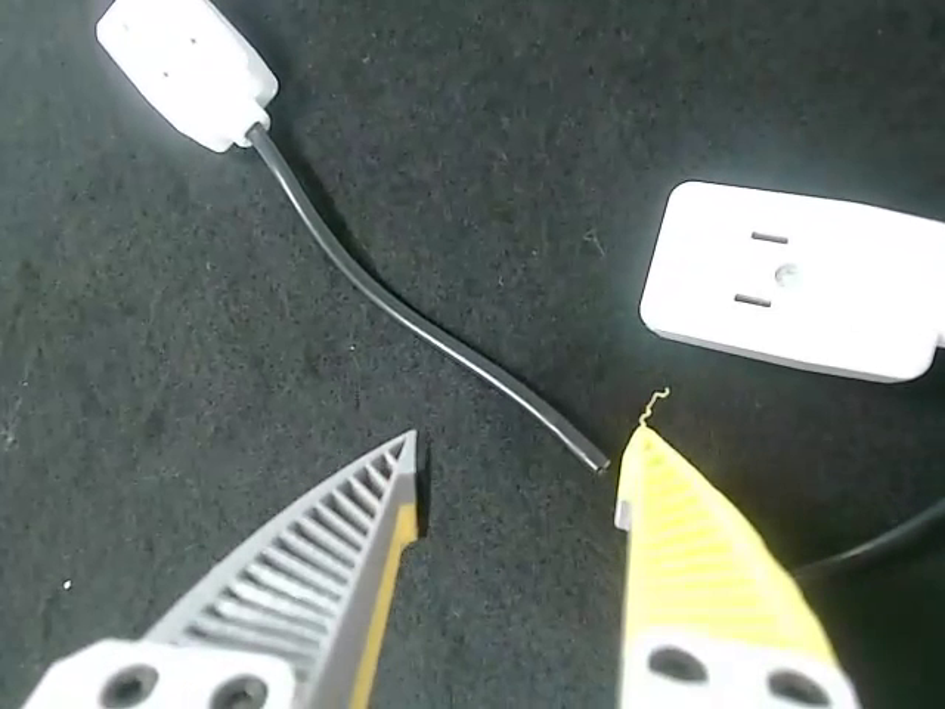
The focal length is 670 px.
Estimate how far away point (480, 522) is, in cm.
15.8
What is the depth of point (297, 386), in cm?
17.8
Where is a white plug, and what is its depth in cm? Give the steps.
Position in the image: (799, 281)
Edges: (785, 364), (813, 198)
Size in the image = sqrt((813 - 785)^2 + (364 - 198)^2) = 168 px
Actual size: about 3.2 cm
Depth = focal length * actual size / size in the image = 670 * 3.2 / 168 = 12.8 cm
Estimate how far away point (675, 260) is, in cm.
13.8
